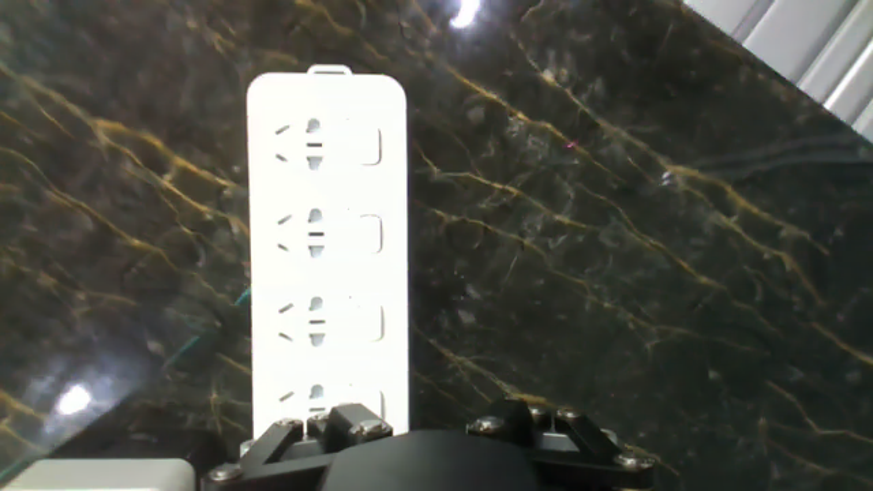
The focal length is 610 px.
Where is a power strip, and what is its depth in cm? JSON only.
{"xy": [328, 246], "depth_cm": 28.9}
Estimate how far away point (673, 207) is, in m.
0.333
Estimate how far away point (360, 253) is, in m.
0.291
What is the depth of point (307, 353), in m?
0.293
